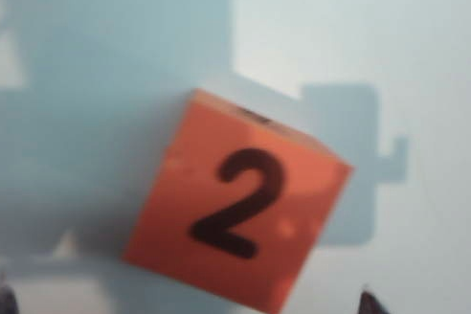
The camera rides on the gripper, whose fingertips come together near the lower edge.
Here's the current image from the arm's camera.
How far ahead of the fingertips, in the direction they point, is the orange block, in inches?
1.4
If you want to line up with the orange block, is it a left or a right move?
right
